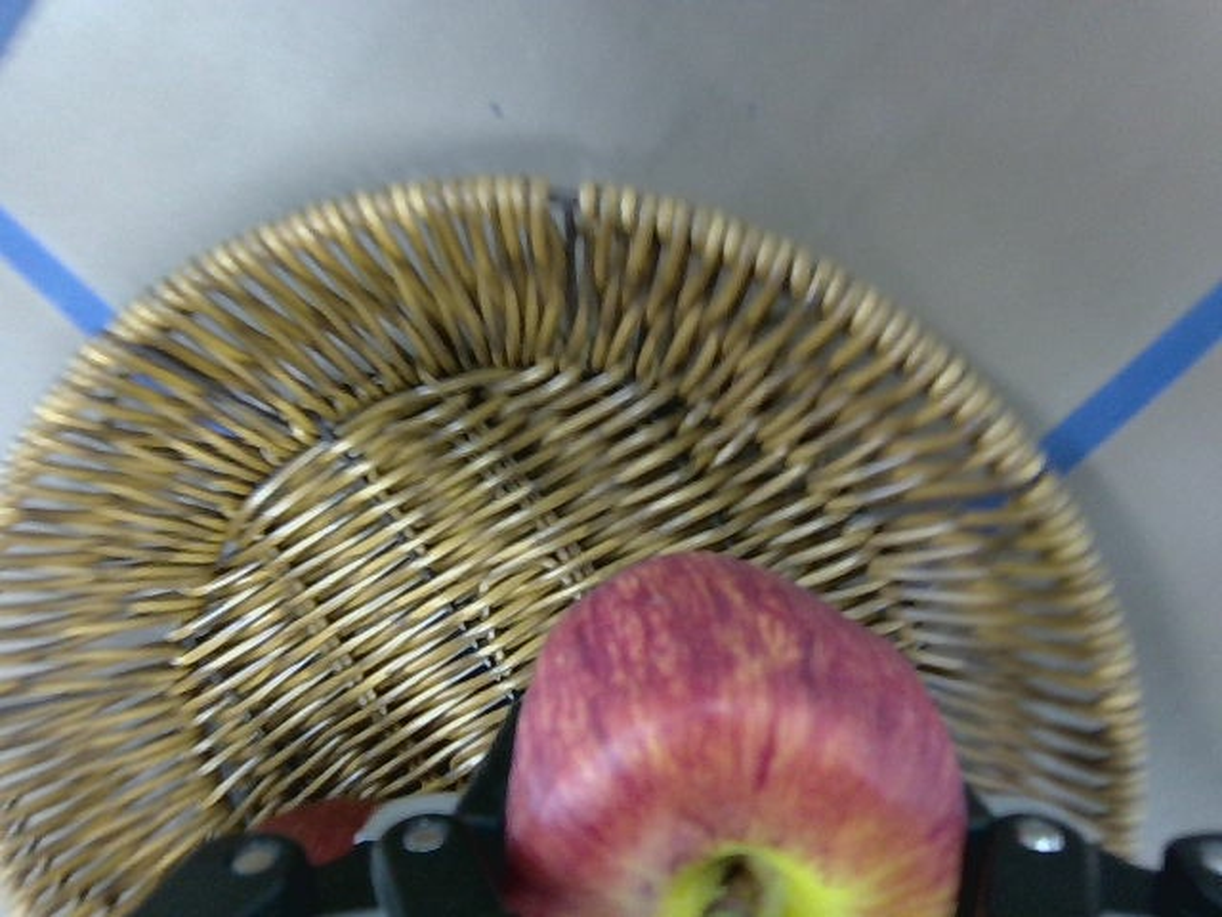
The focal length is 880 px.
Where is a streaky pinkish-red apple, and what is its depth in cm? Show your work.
Position in the image: (734, 726)
Edges: (516, 736), (949, 736)
Size in the image = 949 - 516 = 433 px
True size ≈ 5.6 cm
Distance from the camera = focal length * true size / size in the image = 880 * 5.6 / 433 = 11.4 cm
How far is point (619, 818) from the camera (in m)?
0.104
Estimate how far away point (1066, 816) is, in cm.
18.1
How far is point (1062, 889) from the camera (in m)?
0.098
